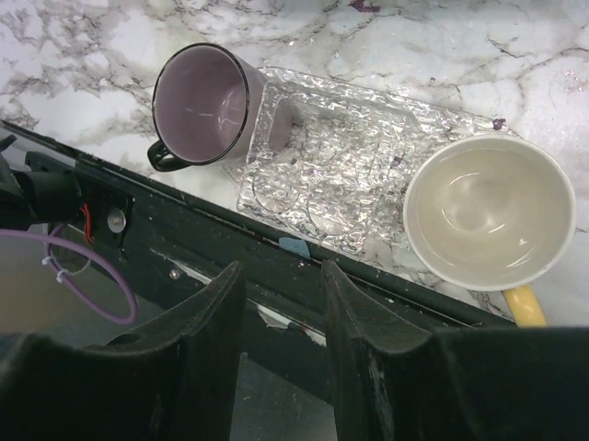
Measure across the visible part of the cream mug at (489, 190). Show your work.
Actual size ≈ 8.0 cm
Edges: (489, 135), (489, 290)
Size in the image = 290 - 135 = 155 px
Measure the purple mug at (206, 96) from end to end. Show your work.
Actual size ≈ 9.0 cm
Edges: (188, 167), (220, 46)
Size in the image = √((220 - 188)² + (167 - 46)²) = 125 px
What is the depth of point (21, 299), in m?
0.526
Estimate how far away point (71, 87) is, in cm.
45.1
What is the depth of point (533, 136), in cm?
26.0
